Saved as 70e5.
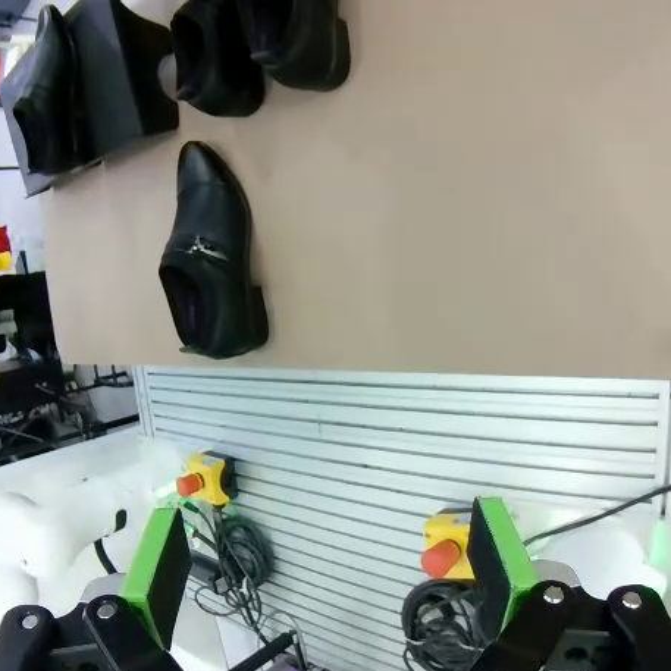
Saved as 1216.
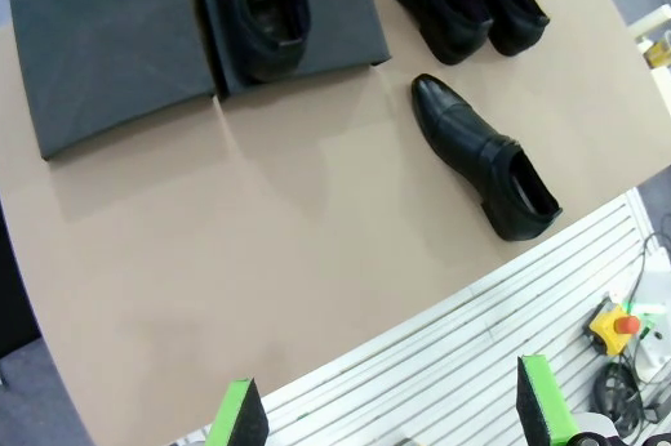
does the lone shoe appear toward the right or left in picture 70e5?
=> Left
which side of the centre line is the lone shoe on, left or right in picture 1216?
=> Right
